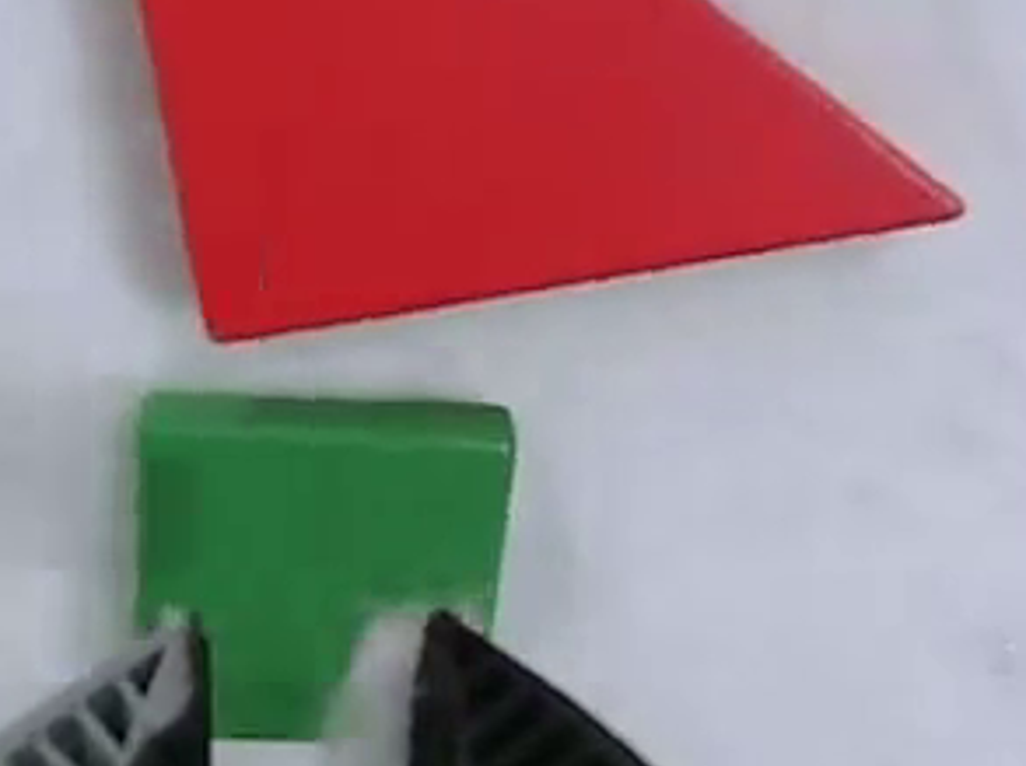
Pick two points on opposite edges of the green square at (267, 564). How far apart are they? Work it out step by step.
Physical size: about 3.4 cm
Edges: (141, 564), (498, 564)
Size in pixels = 498 - 141 = 357 px
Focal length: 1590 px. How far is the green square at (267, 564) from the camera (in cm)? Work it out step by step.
Distance from the camera = focal length * physical size / size in pixels = 1590 * 3.4 / 357 = 15.1 cm
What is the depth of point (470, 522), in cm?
15.0
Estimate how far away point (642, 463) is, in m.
0.15
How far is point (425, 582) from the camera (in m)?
0.15
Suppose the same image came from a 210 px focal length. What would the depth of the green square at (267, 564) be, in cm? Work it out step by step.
Distance from the camera = focal length * physical size / size in pixels = 210 * 3.4 / 357 = 2.0 cm
